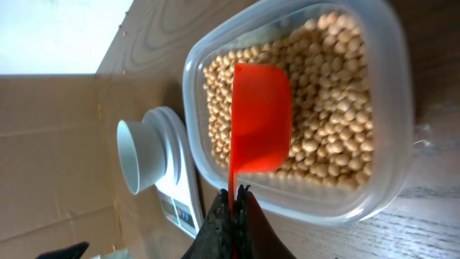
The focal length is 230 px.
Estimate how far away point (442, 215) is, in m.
0.13
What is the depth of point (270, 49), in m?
0.15
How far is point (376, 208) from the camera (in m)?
0.09
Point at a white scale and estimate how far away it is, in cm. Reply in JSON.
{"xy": [176, 185], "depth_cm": 38.0}
